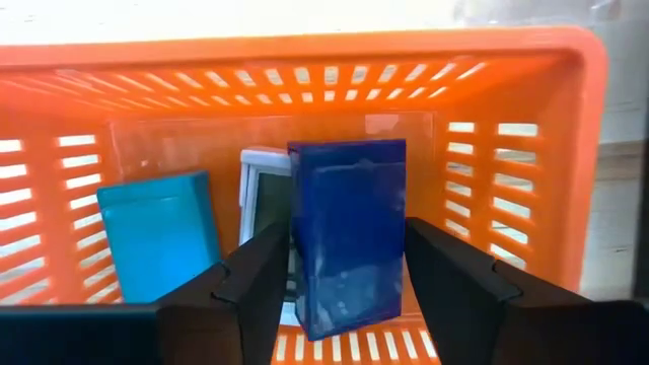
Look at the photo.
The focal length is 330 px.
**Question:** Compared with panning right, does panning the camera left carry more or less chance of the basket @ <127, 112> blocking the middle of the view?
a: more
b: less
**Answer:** a

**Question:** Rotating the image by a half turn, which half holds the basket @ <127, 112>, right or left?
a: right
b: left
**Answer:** a

